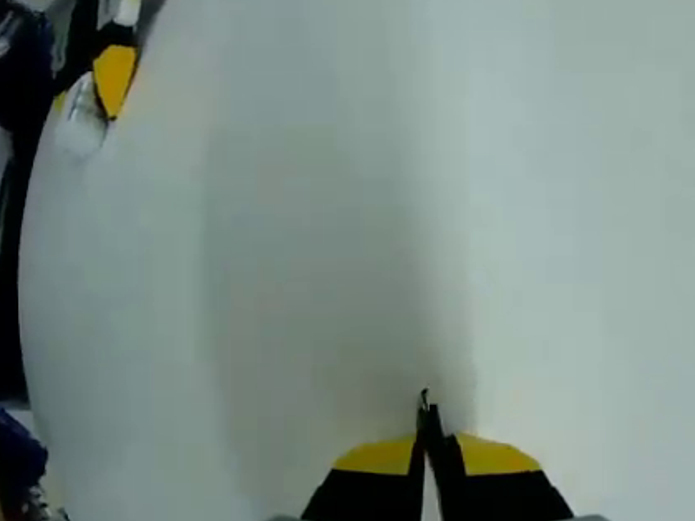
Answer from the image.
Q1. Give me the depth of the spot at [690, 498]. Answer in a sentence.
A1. From the lens, the spot at [690, 498] is about 7.7 cm away.

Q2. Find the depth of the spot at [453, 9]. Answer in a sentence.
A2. The spot at [453, 9] lies at roughly 15.3 cm from the camera.

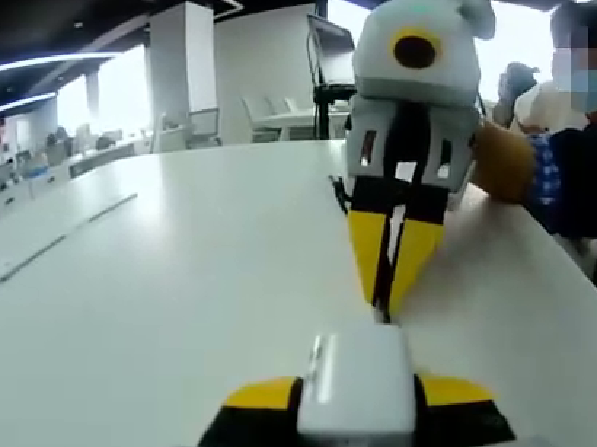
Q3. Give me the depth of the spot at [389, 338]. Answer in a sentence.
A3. From the lens, the spot at [389, 338] is about 9.7 cm away.

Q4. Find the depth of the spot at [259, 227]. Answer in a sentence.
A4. The spot at [259, 227] lies at roughly 29.5 cm from the camera.

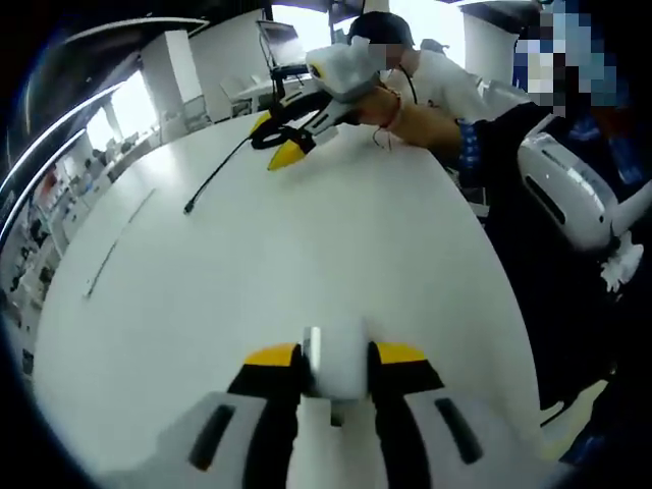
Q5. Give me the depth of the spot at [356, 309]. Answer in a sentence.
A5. From the lens, the spot at [356, 309] is about 14.6 cm away.

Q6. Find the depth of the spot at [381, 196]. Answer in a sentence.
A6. The spot at [381, 196] lies at roughly 20.6 cm from the camera.

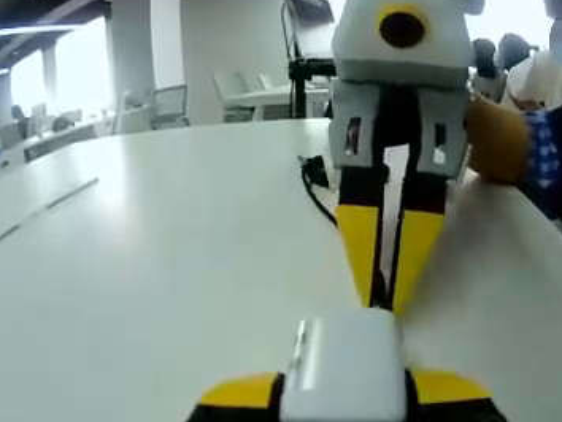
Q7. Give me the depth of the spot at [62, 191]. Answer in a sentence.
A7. From the lens, the spot at [62, 191] is about 45.4 cm away.

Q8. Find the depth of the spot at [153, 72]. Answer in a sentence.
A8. The spot at [153, 72] lies at roughly 397.9 cm from the camera.

